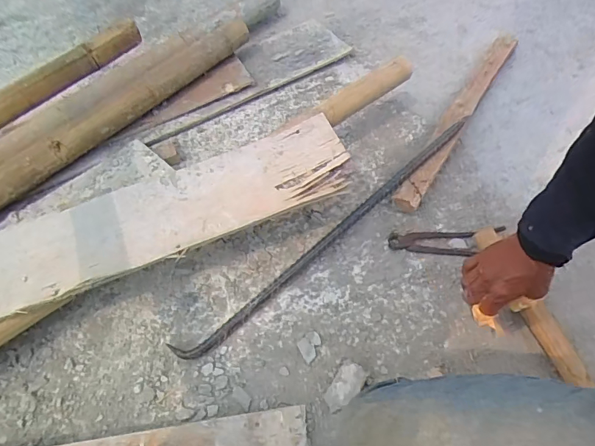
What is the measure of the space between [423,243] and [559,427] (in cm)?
44.1

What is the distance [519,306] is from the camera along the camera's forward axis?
0.61 meters

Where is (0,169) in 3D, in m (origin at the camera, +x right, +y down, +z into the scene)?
(-0.566, -0.102, 0.819)

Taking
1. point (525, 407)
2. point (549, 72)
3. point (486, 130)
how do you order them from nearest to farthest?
point (525, 407)
point (486, 130)
point (549, 72)

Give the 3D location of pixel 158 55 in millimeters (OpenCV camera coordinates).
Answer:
(-304, -368, 940)

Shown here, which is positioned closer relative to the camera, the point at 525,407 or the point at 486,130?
the point at 525,407

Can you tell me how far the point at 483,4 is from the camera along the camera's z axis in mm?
1204

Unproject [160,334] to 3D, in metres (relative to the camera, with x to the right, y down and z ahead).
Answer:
(-0.227, 0.184, 0.709)

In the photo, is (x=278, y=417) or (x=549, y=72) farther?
(x=549, y=72)

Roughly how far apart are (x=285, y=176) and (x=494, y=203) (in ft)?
1.37

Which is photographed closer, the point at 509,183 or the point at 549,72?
the point at 509,183

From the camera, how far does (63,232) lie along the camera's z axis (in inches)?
26.32

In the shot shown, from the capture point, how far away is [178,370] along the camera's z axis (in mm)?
675

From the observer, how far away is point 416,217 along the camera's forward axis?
816 millimetres

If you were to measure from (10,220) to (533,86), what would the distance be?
116.6 cm

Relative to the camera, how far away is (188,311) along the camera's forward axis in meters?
0.73

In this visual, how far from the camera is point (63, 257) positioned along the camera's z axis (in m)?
0.65

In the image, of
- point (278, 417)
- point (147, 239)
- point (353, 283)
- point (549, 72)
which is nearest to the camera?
point (278, 417)

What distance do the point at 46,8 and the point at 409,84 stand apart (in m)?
1.07

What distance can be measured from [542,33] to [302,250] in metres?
0.92

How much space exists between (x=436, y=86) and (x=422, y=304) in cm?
56.6

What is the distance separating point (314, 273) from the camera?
29.99 inches

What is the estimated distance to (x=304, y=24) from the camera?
3.799ft
